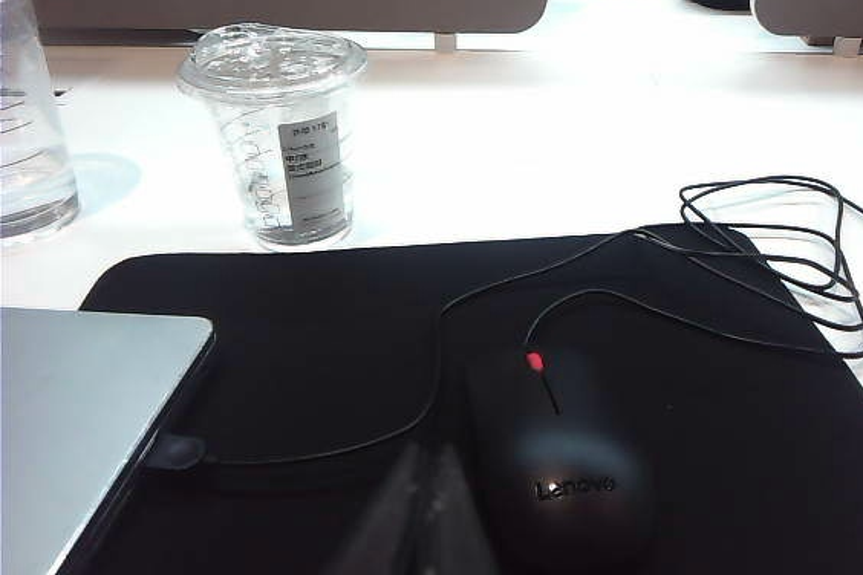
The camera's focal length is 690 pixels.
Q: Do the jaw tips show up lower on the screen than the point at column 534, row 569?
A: no
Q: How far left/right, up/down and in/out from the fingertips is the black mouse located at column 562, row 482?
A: 28 millimeters right, 119 millimeters down and 89 millimeters forward
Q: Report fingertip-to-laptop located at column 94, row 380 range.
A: ~242 millimeters
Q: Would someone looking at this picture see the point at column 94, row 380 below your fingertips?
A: no
